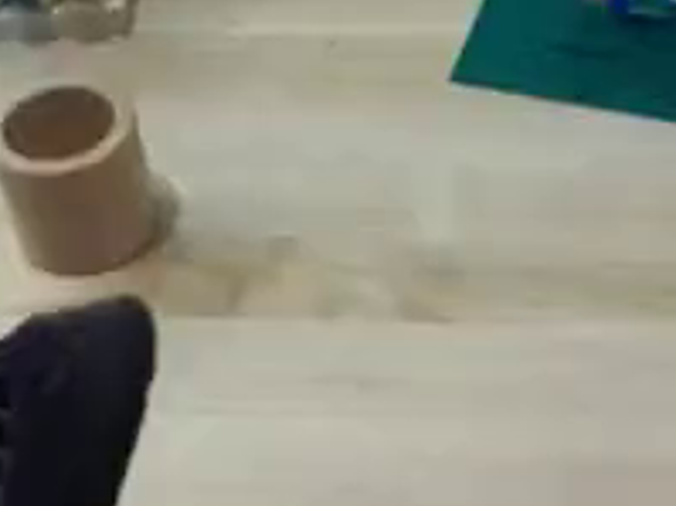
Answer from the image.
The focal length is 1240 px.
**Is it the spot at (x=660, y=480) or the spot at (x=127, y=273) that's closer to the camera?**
Closer: the spot at (x=660, y=480)

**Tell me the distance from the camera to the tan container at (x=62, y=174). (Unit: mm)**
About 471 mm from the camera.

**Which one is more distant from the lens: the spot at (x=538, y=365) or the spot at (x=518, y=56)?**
The spot at (x=518, y=56) is further.

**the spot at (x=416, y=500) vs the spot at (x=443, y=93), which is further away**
The spot at (x=443, y=93) is the more distant one.

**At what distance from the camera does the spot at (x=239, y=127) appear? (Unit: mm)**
The depth is 569 mm.

